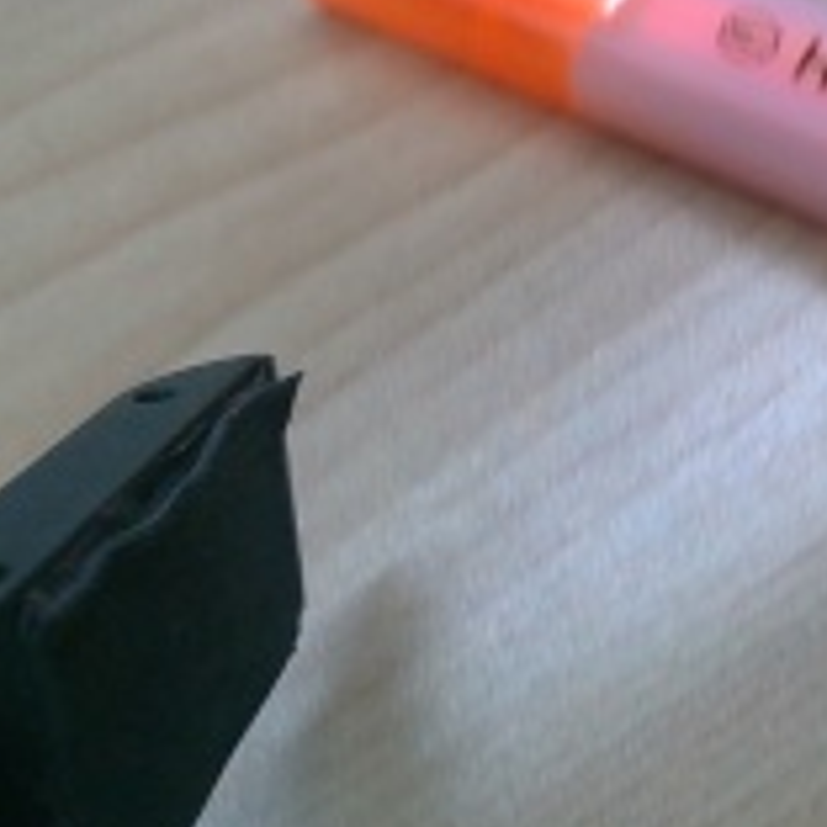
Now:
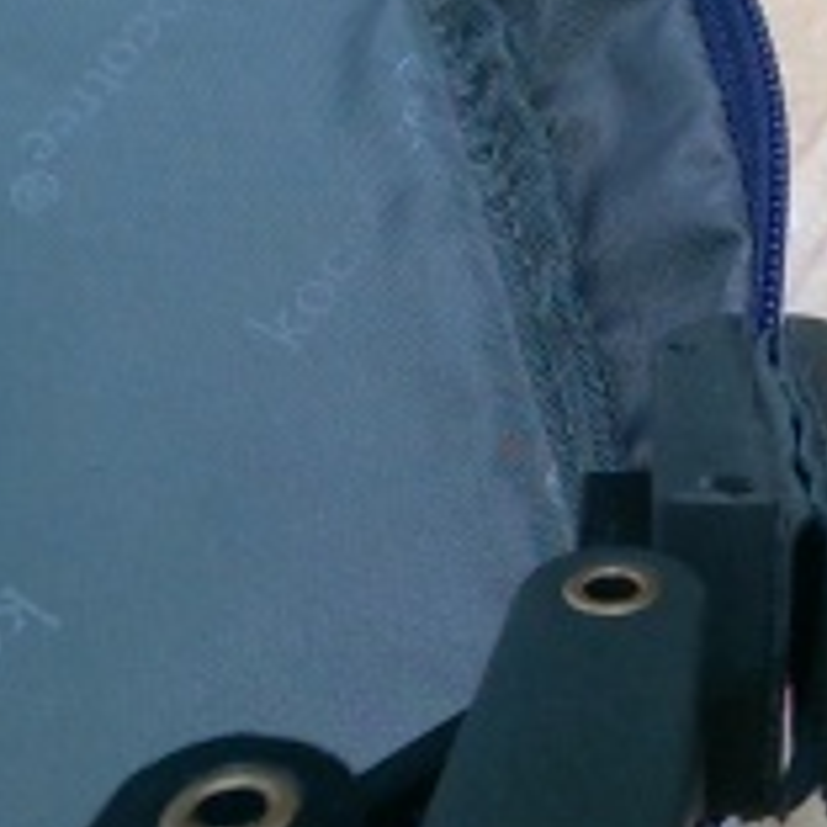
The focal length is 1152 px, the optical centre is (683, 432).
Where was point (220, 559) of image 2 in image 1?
out of view
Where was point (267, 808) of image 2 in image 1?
on the gripper
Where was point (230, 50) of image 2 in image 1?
out of view
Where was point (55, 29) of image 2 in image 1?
out of view
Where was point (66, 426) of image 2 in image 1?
out of view
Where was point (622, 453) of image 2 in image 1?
out of view
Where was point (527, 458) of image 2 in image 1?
out of view
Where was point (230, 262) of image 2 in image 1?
out of view
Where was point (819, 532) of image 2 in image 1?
on the gripper
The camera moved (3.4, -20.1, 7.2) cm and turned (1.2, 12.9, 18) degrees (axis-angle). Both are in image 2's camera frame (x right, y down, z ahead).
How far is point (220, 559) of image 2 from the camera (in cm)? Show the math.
Same point in image 1: out of view, so can't triangulate
Estimated depth: about 14.4 cm
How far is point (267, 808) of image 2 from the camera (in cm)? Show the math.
Same point in image 1: it moves with the camera, so can't triangulate
Estimated depth: about 6.2 cm
